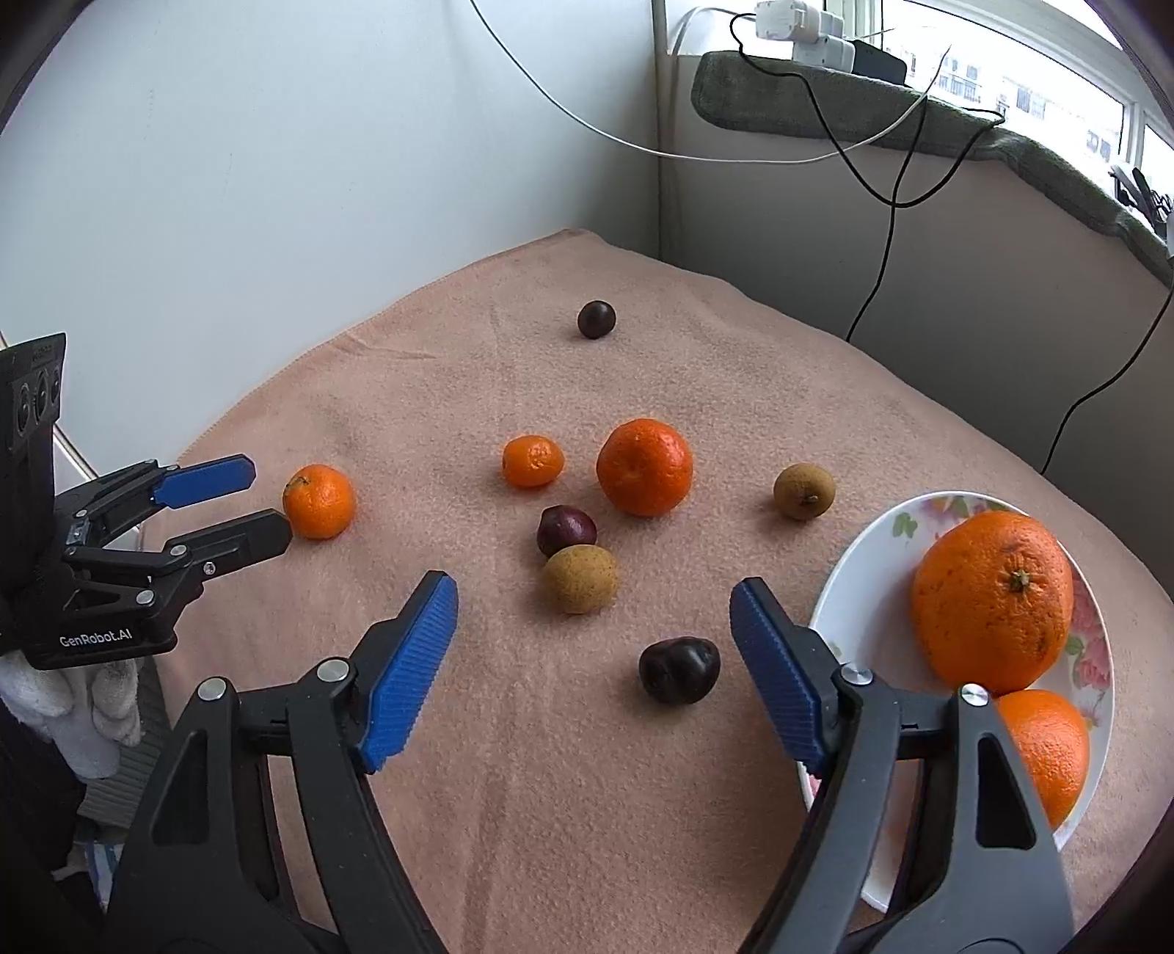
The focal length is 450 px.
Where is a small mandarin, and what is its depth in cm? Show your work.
Position in the image: (533, 462)
Opposite edges: (501, 462), (565, 462)
Size in pixels = 565 - 501 = 64 px
True size ≈ 2.9 cm
Depth = focal length · true size / size in pixels = 450 · 2.9 / 64 = 20.4 cm
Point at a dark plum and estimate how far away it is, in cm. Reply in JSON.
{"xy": [678, 670], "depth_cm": 13.1}
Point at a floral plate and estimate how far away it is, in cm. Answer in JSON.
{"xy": [865, 585], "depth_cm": 14.0}
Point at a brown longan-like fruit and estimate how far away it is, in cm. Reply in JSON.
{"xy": [580, 578], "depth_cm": 15.8}
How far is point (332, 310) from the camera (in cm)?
28.8
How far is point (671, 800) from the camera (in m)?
0.12
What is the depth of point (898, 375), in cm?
35.8
